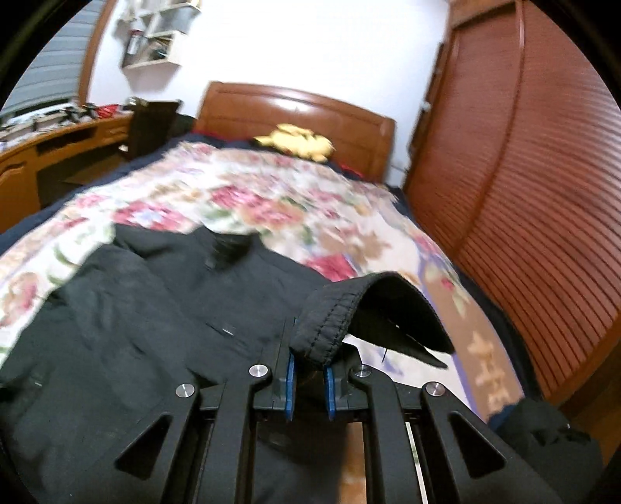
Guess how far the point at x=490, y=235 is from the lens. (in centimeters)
It's roughly 60.7 cm from the lens.
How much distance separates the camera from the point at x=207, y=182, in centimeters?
Close to 85.0 cm.
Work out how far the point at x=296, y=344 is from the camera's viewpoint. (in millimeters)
The depth is 87 mm.
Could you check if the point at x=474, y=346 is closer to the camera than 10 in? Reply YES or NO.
NO
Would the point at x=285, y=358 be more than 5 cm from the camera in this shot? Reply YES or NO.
YES
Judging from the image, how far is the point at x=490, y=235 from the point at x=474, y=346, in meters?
They're about 0.404 m apart.
